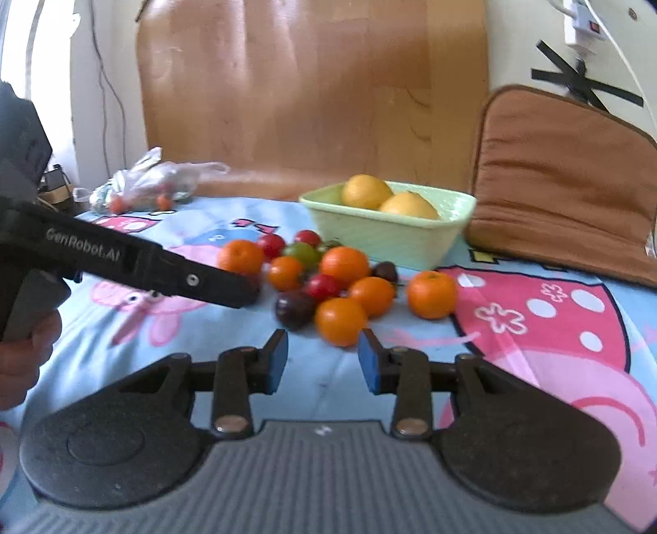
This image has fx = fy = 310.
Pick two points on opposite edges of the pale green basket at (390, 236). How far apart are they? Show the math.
Physical span ≈ 15.4 cm
Edges: (302, 204), (460, 235)
Apparent span = √((460 - 302)² + (235 - 204)²) = 161 px
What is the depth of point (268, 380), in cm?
9.2
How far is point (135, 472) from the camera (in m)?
0.036
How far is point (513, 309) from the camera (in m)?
0.210
